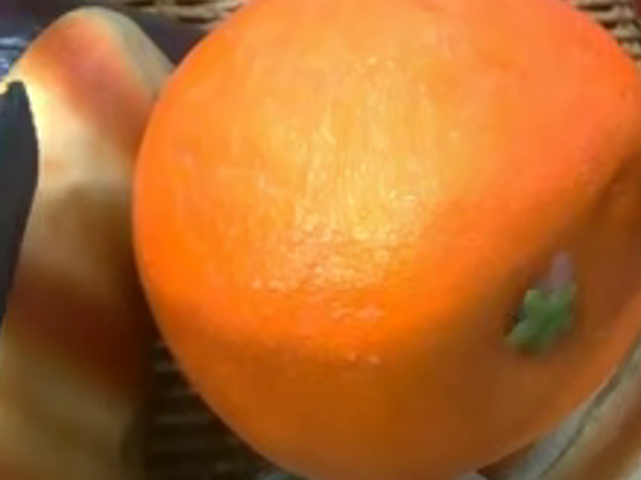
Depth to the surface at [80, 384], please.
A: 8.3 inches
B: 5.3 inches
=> B
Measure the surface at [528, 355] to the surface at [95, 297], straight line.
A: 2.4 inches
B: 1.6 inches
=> A
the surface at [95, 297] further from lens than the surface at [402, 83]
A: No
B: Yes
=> B
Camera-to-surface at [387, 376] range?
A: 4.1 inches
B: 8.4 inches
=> A
